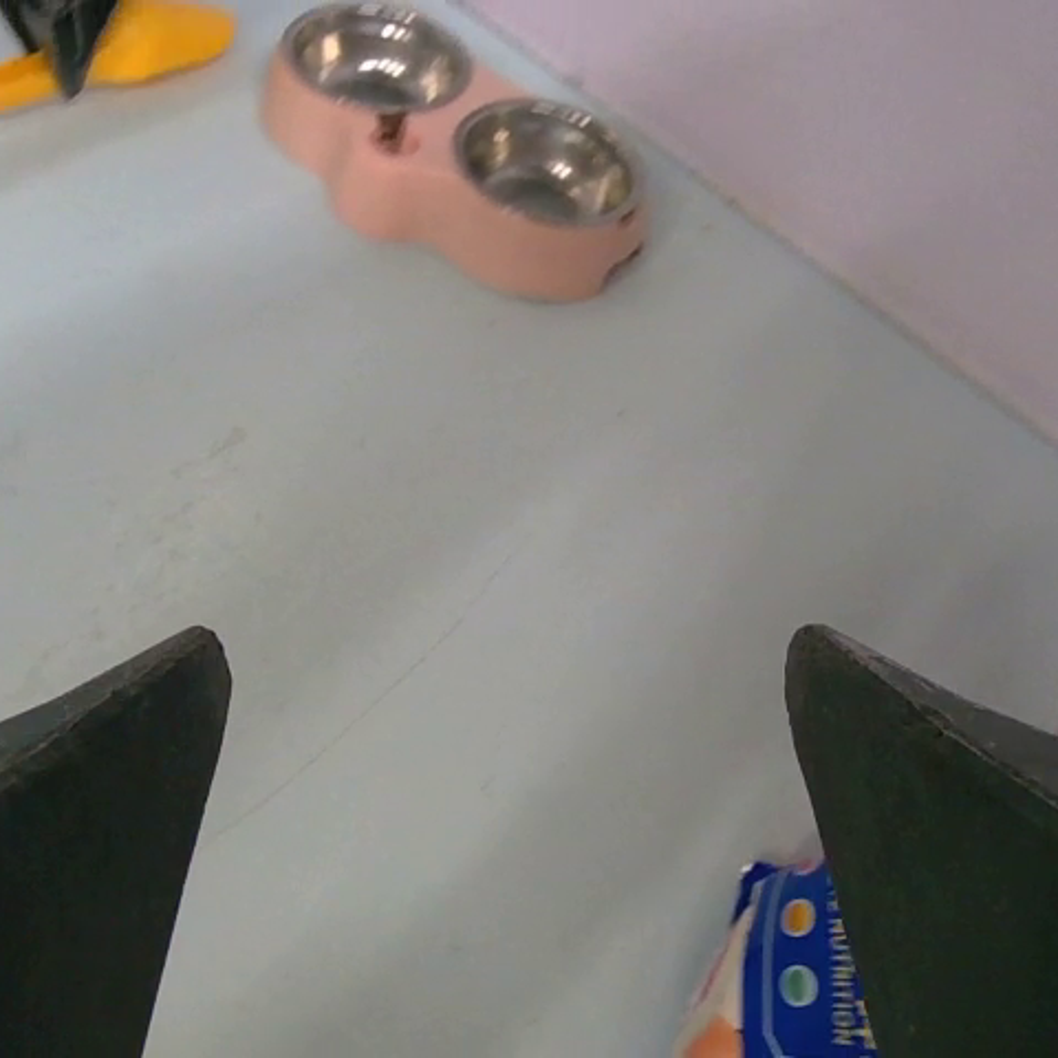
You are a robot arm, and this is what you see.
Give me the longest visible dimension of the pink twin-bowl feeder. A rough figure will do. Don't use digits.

Twenty-nine centimetres.

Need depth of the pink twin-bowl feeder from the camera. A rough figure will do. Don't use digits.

Sixty-seven centimetres.

